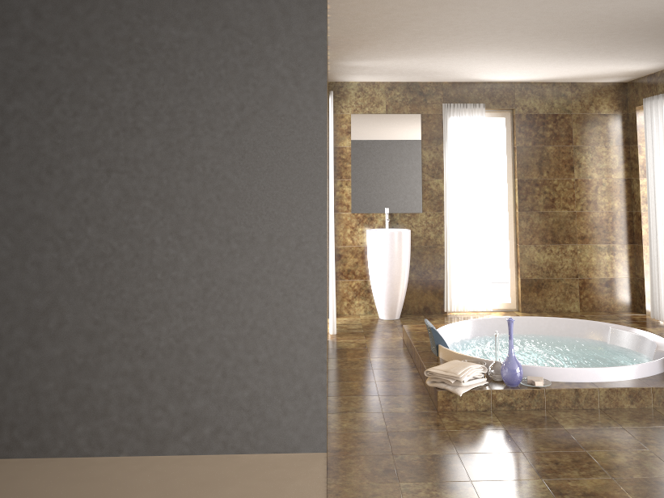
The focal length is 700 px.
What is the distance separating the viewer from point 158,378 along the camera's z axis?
12.7 feet

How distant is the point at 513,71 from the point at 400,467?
14.5ft

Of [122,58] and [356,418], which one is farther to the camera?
[356,418]

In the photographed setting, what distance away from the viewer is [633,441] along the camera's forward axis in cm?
398

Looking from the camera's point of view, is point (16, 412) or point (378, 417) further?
point (378, 417)

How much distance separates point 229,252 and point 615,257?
5.30 m

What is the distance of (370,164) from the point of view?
7559 millimetres

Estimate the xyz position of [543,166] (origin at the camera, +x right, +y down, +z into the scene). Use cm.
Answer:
(233, -89, 758)

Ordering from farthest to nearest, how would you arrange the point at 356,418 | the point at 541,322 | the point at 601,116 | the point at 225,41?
the point at 601,116 > the point at 541,322 > the point at 356,418 > the point at 225,41

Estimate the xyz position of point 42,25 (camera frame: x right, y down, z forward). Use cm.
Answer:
(-158, -120, 369)

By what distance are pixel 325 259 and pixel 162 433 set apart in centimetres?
121

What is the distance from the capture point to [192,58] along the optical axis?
3714 mm

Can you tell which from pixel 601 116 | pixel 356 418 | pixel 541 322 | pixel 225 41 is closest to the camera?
pixel 225 41

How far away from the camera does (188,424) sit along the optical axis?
3.89 m

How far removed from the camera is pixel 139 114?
3739 mm

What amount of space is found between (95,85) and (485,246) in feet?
16.2

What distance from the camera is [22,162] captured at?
376 cm

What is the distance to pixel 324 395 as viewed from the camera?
3878mm

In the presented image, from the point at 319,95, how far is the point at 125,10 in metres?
1.16

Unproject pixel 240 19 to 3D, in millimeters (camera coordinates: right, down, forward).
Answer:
(-507, -1245, 3695)

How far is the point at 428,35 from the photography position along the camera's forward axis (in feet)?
16.7

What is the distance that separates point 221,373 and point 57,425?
0.86 metres

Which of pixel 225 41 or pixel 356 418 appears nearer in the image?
pixel 225 41
